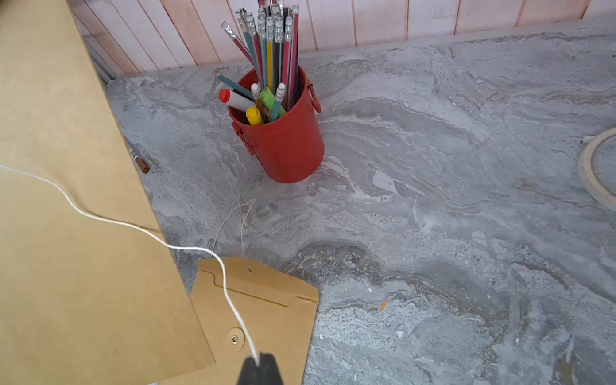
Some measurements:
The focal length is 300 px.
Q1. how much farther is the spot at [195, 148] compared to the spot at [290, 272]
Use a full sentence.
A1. The distance from the camera to the spot at [195, 148] exceeds that to the spot at [290, 272] by 14.5 cm.

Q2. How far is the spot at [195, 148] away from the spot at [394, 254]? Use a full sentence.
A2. From the spot at [195, 148] to the spot at [394, 254] it is 36.4 cm.

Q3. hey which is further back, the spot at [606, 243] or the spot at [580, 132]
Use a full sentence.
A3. Comparing the spot at [606, 243] with the spot at [580, 132], the object at greater depth is the spot at [580, 132].

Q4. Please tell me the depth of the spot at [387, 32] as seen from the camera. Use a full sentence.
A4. The scene depth at the spot at [387, 32] is 51.7 cm.

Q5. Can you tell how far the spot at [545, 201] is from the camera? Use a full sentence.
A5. Relative to the camera, the spot at [545, 201] sits at a depth of 33.8 cm.

